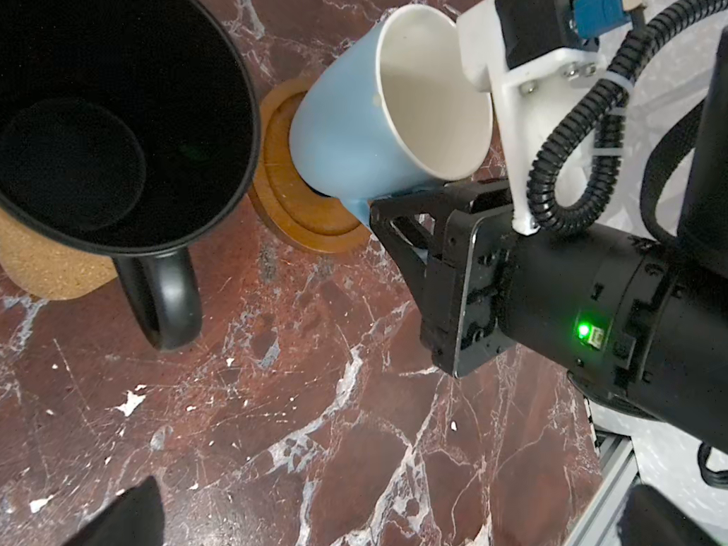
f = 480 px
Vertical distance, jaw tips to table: 193 mm
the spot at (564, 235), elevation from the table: 174 mm
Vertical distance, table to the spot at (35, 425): 0 mm
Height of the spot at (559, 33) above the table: 186 mm
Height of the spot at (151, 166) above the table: 24 mm
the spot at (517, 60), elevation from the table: 169 mm
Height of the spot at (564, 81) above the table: 180 mm
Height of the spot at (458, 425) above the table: 0 mm
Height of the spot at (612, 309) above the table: 193 mm
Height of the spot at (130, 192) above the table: 19 mm
